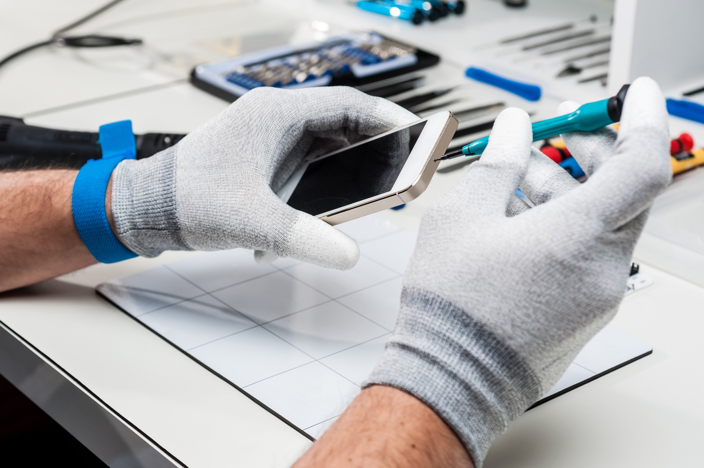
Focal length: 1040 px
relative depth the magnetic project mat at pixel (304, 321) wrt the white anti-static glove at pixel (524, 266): 127 mm
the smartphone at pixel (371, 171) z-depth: 584 mm
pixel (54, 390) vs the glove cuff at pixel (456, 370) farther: Pixel (54, 390)
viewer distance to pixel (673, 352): 564 mm
